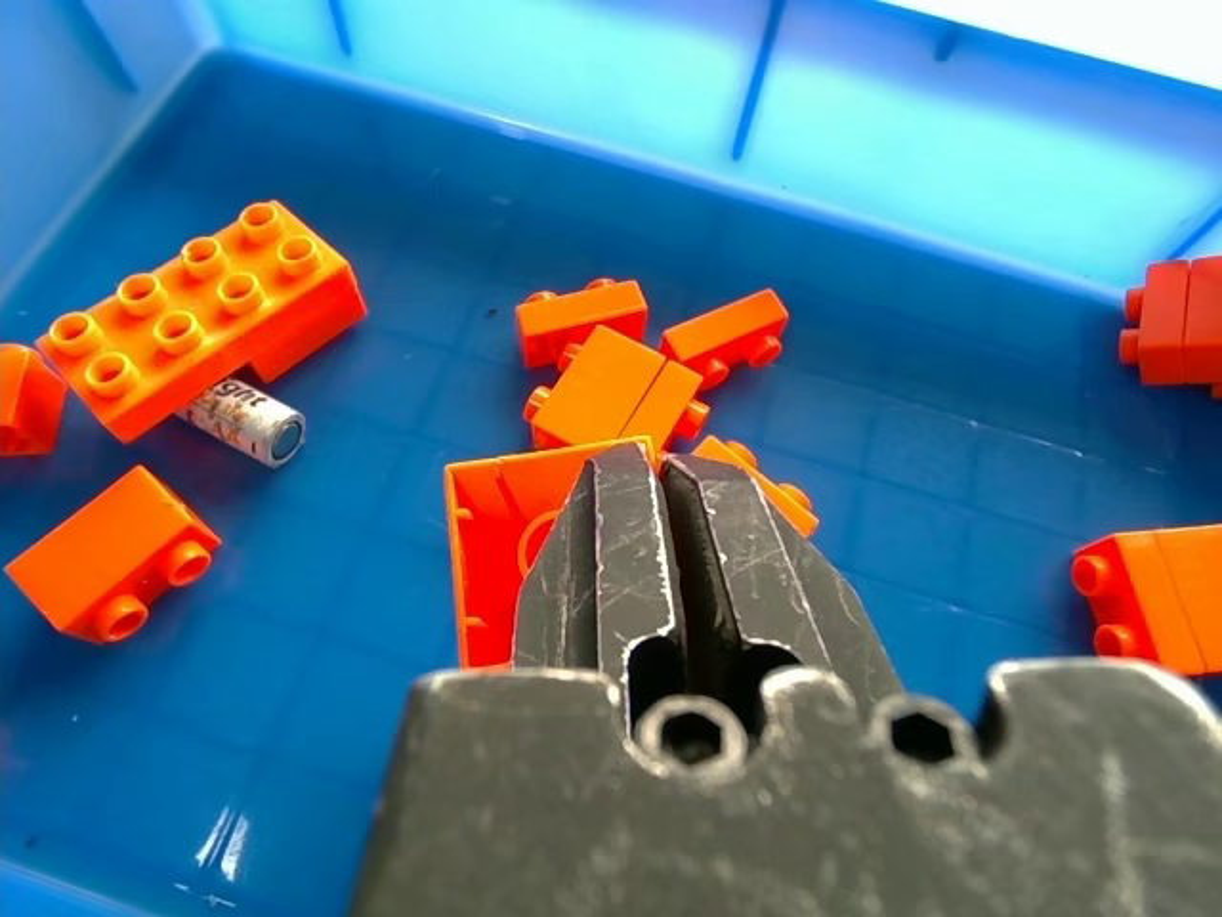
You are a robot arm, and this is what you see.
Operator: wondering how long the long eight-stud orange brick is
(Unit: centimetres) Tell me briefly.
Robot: That's around 6.0 centimetres.
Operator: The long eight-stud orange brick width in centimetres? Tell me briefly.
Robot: roughly 3.0 centimetres
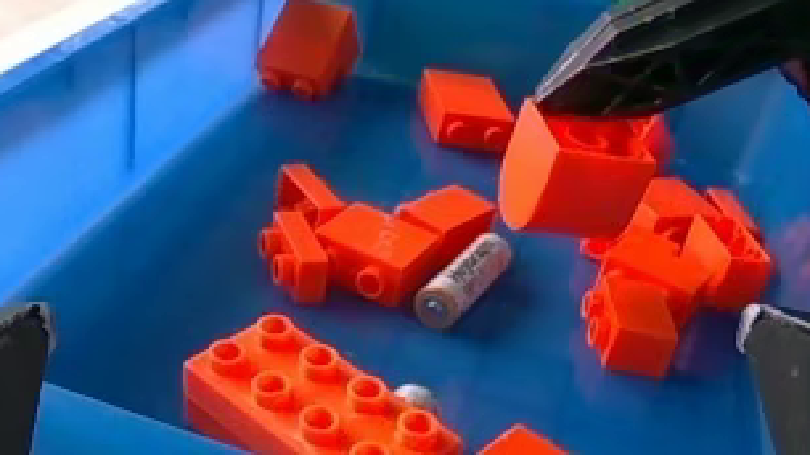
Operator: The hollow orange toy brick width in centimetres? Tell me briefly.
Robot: roughly 3.3 centimetres
